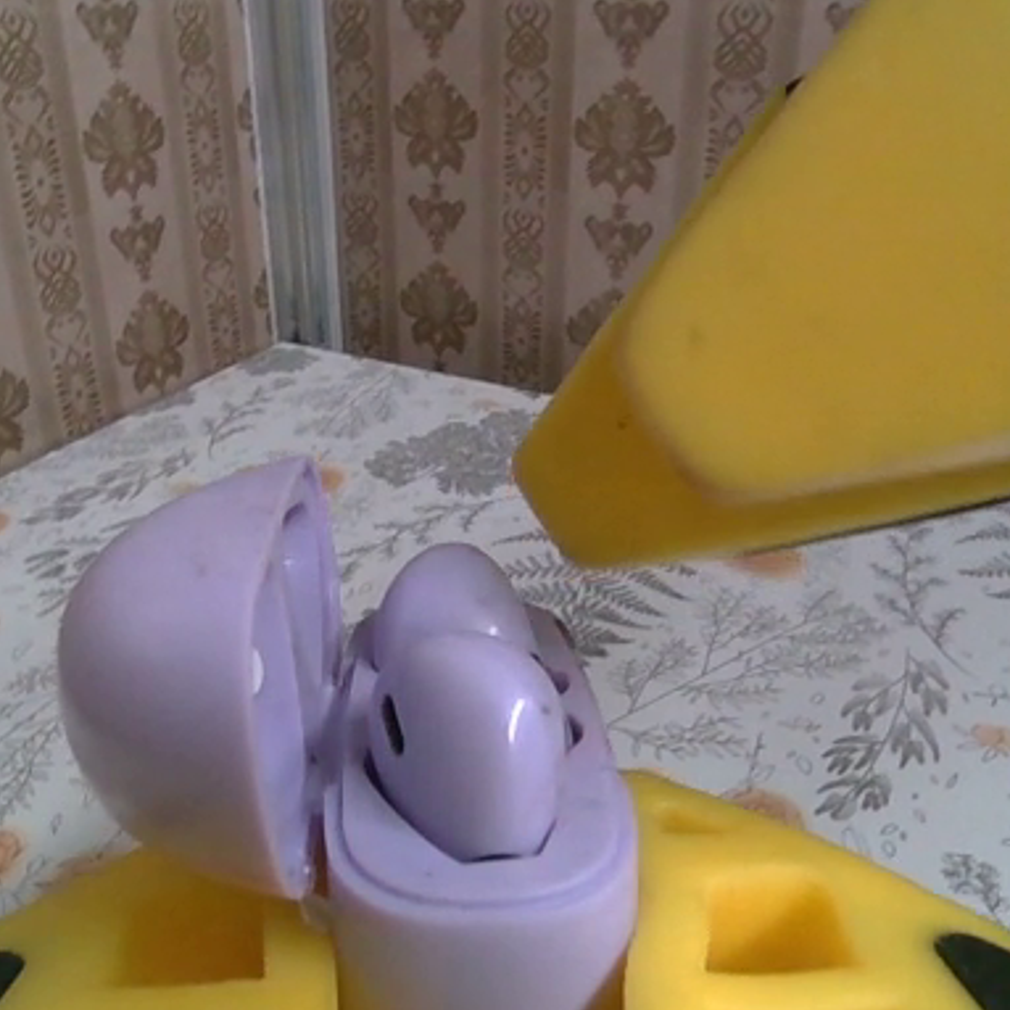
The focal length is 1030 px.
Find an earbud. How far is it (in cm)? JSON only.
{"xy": [468, 739], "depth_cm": 6.2}
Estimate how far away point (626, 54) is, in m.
0.636
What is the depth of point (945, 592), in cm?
46.8
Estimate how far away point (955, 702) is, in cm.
39.9
